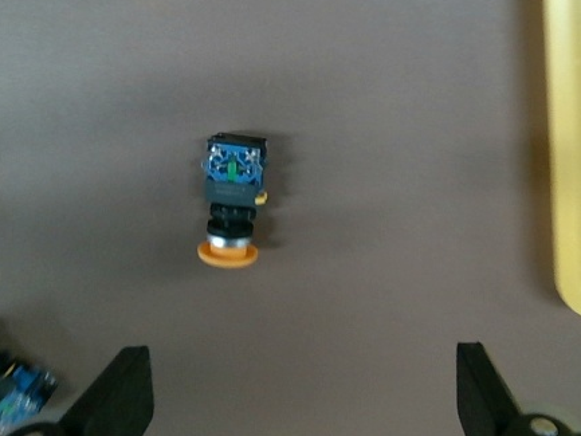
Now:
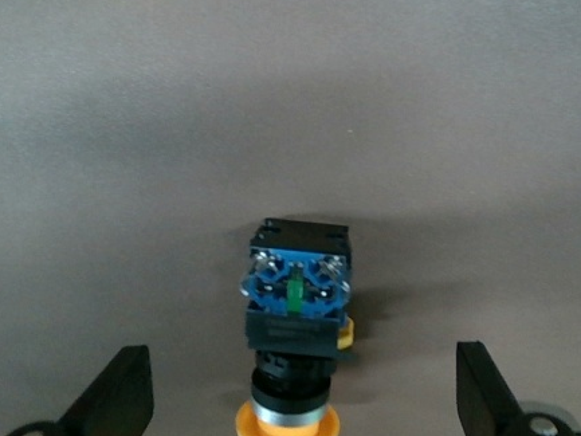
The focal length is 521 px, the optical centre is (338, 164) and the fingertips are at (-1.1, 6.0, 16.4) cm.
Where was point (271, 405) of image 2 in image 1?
[218, 234]
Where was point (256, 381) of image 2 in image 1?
[210, 223]
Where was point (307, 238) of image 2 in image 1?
[240, 141]
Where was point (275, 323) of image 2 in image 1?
[220, 186]
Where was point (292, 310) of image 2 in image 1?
[230, 179]
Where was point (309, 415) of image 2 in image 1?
[239, 240]
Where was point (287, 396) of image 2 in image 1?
[227, 230]
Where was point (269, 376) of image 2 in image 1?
[217, 218]
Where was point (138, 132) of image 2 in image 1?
[144, 79]
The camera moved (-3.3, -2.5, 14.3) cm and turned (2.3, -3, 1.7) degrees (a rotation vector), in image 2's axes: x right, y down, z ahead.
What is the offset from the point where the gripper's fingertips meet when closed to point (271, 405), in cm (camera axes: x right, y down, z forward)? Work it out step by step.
Match in image 1: (218, 234)
Lens distortion: small
Without the rotation = (218, 234) rotated by (-2.3, 3, -1.7) degrees = (248, 258)
Parallax in y = 258 - 405 = -147 px
Pixels from centre = 258 - 164 = 94 px
Depth = (focal length * move down - pixels from centre * move ahead) / parallax = (521 * (-2.5) - 94 * 14.3) / (-147) = (-1302.5 - 1344.2) / (-147) = -2646.7 / (-147) = 18.0 cm
Right of the camera = (x - centre x) * depth / focal length = (271 - 338) * 18.0 / 521 = -2.3 cm
Down from the camera = (y - centre y) * depth / focal length = (405 - 164) * 18.0 / 521 = 8.3 cm
From the fingertips = (right, down, depth) - fingertips = (-2.3, 8.3, 18.0) - (-1.1, 6.0, 16.4) = (-1.2, 2.3, 1.6) cm
Would closing now pinch that exact spot? no
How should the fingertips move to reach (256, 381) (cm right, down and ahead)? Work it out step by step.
Match in image 1: (210, 223)
Lens distortion: small
Without the rotation = (210, 223) rotated by (-2.3, 3, -1.7) degrees = (240, 247)
Parallax in y = 247 - 381 = -134 px
Pixels from centre = 247 - 164 = 83 px
Depth = (focal length * move down - pixels from centre * move ahead) / parallax = (521 * (-2.5) - 83 * 14.3) / (-134) = (-1302.5 - 1186.9) / (-134) = -2489.4 / (-134) = 18.6 cm
Right of the camera = (x - centre x) * depth / focal length = (256 - 338) * 18.6 / 521 = -2.9 cm
Down from the camera = (y - centre y) * depth / focal length = (381 - 164) * 18.6 / 521 = 7.7 cm
From the fingertips = (right, down, depth) - fingertips = (-2.9, 7.7, 18.6) - (-1.1, 6.0, 16.4) = (-1.8, 1.7, 2.2) cm
Would closing now pinch that exact spot? no
